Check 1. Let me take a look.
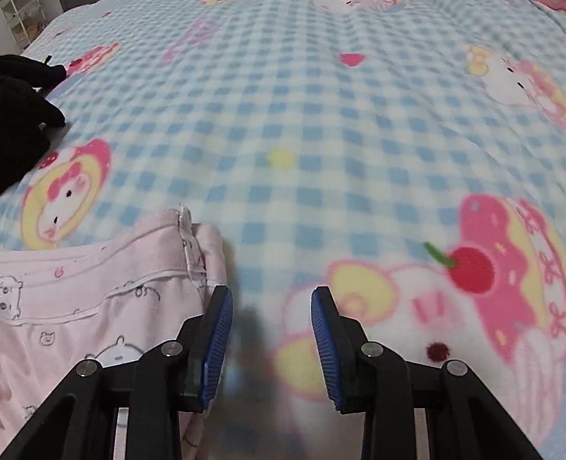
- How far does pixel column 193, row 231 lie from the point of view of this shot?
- around 148 millimetres
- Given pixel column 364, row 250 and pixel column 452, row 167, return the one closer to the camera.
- pixel column 364, row 250
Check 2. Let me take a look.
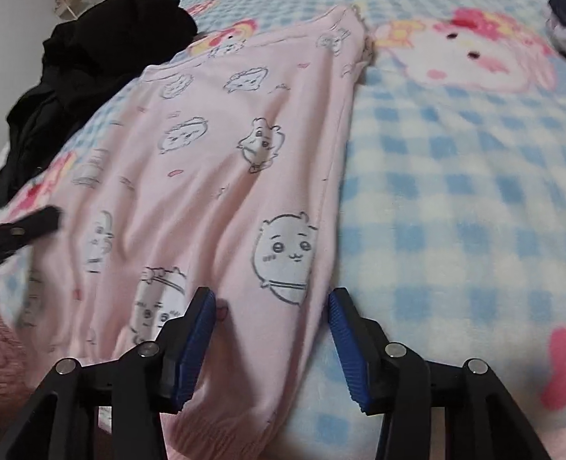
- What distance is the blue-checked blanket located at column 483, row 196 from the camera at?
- around 109 millimetres
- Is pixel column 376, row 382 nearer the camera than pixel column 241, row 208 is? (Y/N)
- Y
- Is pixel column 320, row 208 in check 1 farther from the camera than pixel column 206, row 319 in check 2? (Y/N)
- Y
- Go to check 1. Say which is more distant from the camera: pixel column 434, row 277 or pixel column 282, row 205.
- pixel column 282, row 205
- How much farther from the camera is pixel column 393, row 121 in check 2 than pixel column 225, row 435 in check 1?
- 49 millimetres
